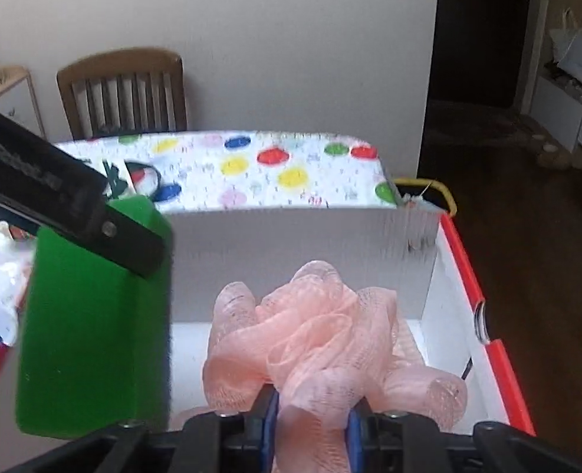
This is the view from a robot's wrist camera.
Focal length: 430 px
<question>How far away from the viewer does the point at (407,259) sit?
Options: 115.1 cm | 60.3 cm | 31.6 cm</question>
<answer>31.6 cm</answer>
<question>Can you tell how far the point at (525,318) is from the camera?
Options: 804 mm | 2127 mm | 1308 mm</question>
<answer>1308 mm</answer>
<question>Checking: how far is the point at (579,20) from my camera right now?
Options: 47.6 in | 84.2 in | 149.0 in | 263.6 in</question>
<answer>84.2 in</answer>
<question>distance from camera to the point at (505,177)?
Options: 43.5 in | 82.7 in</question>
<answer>82.7 in</answer>
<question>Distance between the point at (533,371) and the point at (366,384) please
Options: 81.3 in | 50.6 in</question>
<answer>50.6 in</answer>
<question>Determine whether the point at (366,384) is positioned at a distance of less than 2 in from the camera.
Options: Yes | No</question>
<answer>No</answer>
